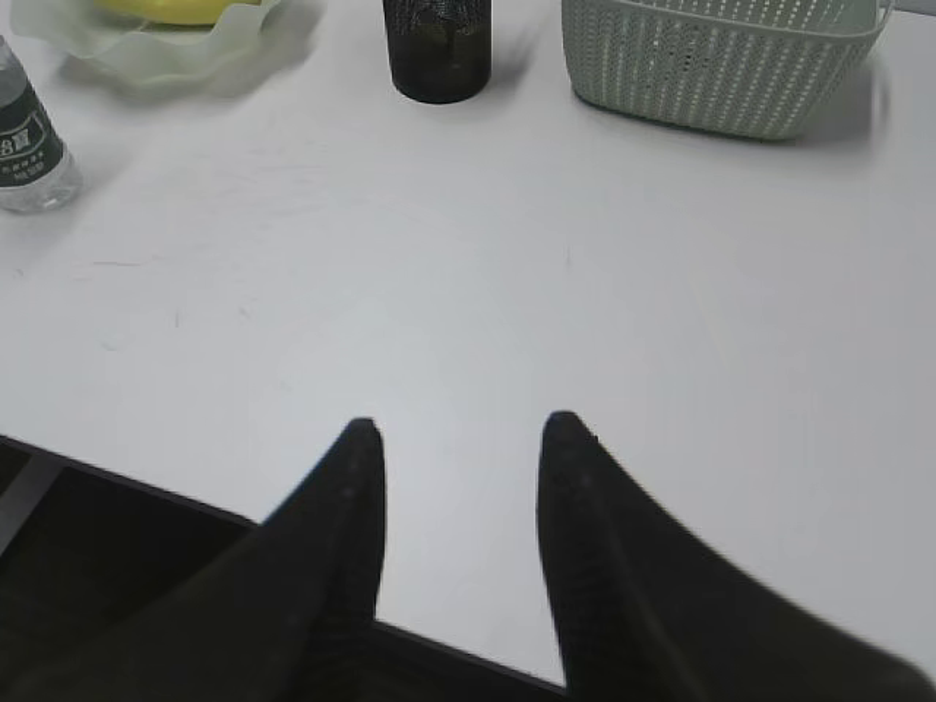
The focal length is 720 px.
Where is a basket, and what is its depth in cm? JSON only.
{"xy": [729, 66], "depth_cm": 44.9}
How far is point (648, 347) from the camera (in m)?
0.397
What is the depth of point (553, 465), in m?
0.105
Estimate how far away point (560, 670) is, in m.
0.304
